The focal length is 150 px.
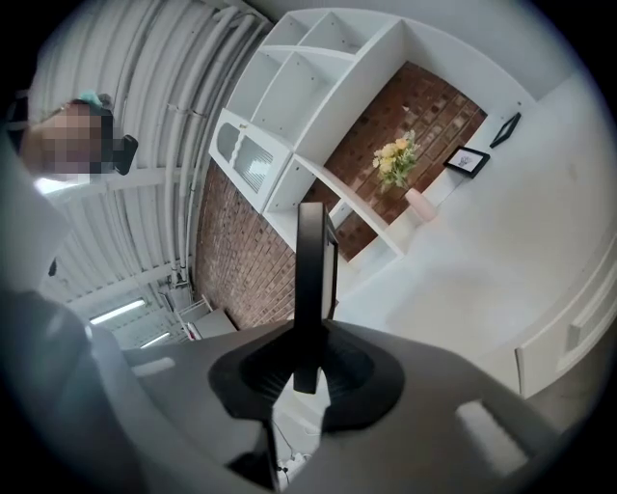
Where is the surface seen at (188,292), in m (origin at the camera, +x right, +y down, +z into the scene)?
(-2.801, 1.062, 2.754)

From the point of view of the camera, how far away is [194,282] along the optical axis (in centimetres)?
266.0

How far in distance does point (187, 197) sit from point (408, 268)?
2.081 m

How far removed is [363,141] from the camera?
58.0 cm

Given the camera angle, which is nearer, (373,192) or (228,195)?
(373,192)

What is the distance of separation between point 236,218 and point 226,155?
0.658 metres

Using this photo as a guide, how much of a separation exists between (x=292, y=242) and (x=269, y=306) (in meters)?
0.993

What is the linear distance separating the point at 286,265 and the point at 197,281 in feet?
8.463

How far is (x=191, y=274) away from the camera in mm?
2610

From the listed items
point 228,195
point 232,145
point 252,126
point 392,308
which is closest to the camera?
point 392,308

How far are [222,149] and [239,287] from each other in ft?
4.452

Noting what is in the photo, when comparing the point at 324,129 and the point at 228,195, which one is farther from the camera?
the point at 228,195

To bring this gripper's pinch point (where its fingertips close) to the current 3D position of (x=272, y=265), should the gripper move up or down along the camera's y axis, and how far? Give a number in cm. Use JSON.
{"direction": "down", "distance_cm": 9.4}

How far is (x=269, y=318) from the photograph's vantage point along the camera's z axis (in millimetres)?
1385

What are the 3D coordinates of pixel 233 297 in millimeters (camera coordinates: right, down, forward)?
(-955, 643, 1690)

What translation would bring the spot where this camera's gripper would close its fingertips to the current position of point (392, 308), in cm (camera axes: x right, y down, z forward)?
(16.1, 5.9, 12.8)

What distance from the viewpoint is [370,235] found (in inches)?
27.25

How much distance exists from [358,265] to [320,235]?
2.070 feet

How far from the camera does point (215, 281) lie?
188.4 cm

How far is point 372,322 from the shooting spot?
0.810 ft

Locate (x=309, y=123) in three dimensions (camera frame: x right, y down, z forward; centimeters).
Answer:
(0.5, -41.2, 39.7)

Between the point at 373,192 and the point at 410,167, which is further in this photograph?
the point at 373,192

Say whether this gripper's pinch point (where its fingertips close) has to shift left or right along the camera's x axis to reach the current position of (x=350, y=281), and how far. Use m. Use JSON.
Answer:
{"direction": "right", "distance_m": 0.190}

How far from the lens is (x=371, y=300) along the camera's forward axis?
12.91 inches

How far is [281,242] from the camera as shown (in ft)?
3.351

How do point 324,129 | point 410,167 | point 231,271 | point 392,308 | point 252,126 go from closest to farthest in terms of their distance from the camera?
point 392,308, point 410,167, point 324,129, point 252,126, point 231,271

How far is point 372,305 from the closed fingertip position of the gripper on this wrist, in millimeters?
264
